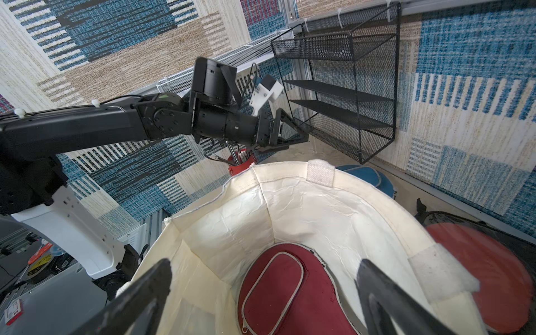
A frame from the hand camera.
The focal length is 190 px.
The sideways correction needed to align the end effector with the dark red cover at (315, 314) is 3.2 inches right.
In the pointing direction, the distance still to close between the jaws and the dark red cover at (315, 314) is 4.4 inches.
